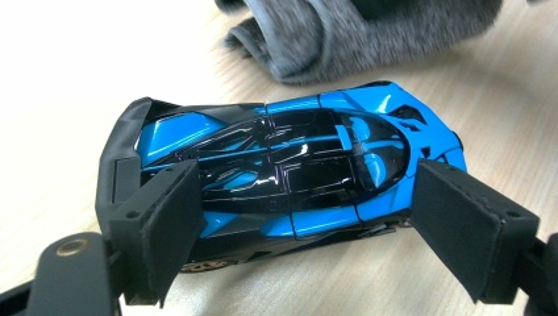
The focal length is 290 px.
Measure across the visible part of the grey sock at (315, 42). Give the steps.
Actual span ~ 13.5 cm
Edge pixels: (225, 42), (456, 42)
Span in the image = 456 - 225 = 231 px
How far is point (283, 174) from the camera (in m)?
0.103
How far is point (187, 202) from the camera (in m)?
0.079
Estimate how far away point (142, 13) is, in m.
0.195
